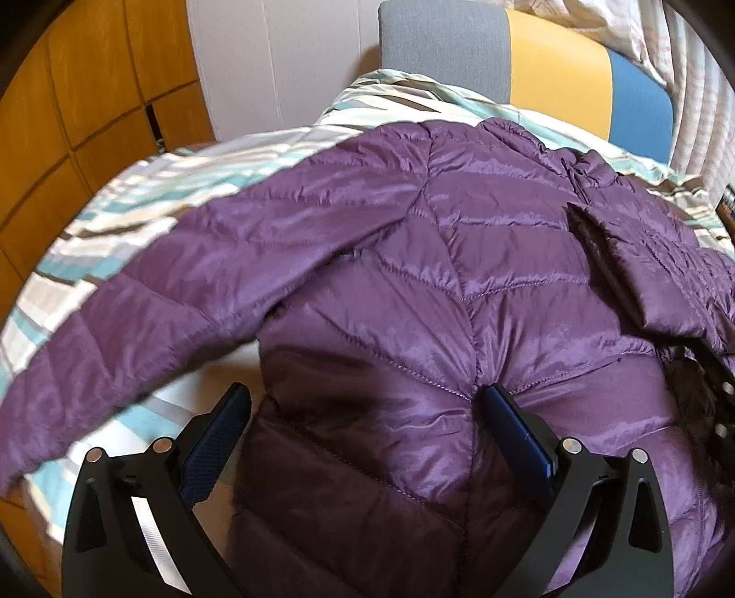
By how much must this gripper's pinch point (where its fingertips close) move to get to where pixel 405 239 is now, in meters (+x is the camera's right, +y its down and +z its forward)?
(0.020, -0.070, 0.016)

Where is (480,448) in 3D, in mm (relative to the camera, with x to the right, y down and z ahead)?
(41, 51, 89)

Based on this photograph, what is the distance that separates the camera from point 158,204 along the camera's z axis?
255 millimetres

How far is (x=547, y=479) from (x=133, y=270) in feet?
0.856

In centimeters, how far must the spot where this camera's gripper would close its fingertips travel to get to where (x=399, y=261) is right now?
5.9

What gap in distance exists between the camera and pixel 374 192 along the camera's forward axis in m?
0.174

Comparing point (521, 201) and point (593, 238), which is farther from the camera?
point (521, 201)

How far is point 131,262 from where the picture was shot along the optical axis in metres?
0.169

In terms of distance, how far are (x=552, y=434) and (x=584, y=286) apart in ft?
0.343

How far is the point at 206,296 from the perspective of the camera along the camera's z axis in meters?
0.124

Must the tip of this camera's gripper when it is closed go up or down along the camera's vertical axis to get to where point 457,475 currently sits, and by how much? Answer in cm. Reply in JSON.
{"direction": "down", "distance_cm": 2.3}

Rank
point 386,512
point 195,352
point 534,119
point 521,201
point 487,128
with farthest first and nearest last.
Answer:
point 534,119 > point 487,128 > point 521,201 > point 195,352 > point 386,512

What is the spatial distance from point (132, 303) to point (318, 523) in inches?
6.52

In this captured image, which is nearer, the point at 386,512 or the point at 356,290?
the point at 386,512

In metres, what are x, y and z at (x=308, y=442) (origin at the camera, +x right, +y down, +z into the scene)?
(-0.021, 0.049, 0.094)

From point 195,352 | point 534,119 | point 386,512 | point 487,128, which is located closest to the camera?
point 386,512

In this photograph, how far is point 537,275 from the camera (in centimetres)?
13.2

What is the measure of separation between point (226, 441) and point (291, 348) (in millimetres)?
44

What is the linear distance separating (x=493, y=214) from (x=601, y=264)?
0.271ft

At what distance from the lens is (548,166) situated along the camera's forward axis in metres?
0.217

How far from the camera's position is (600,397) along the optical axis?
0.277ft

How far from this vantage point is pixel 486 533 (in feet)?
0.218

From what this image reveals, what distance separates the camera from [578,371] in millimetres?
95

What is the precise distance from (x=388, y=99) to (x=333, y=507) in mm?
655

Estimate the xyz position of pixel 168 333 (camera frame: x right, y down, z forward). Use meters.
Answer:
(-0.097, 0.012, 0.113)

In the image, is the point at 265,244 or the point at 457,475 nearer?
the point at 457,475

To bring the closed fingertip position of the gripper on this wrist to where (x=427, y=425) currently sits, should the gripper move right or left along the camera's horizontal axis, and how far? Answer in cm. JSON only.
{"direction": "right", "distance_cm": 2.1}
